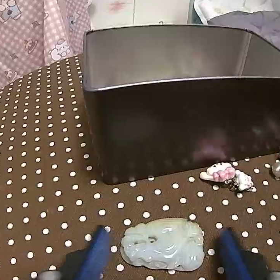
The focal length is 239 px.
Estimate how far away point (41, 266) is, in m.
0.108
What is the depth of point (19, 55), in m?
0.654
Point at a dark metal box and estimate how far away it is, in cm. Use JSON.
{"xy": [186, 135], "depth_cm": 13.0}
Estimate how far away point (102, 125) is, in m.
0.109
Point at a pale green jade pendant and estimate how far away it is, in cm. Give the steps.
Position in the image: (163, 245)
Opposite edges: (120, 244), (203, 244)
Span in the image = 203 - 120 = 83 px
Physical span ~ 4.3 cm
Depth = focal length * physical span / span in the image = 239 * 4.3 / 83 = 12.4 cm
